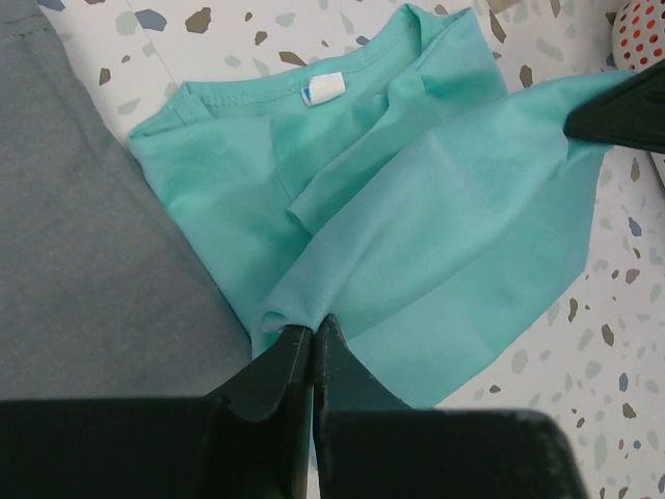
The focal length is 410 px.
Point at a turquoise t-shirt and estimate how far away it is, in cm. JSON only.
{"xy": [417, 207], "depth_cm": 17.2}
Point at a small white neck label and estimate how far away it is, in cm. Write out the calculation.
Pixel: (324, 87)
Edge pixels: (302, 95), (343, 81)
Apparent span = √((343 - 302)² + (95 - 81)²) = 43 px
Real span ≈ 2.8 cm
Distance = focal length × real span / apparent span = 410 × 2.8 / 43 = 26.7 cm
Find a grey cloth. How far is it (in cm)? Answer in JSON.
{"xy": [114, 312], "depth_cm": 19.3}
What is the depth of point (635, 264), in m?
0.36
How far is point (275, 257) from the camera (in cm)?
22.7
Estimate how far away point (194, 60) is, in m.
0.23
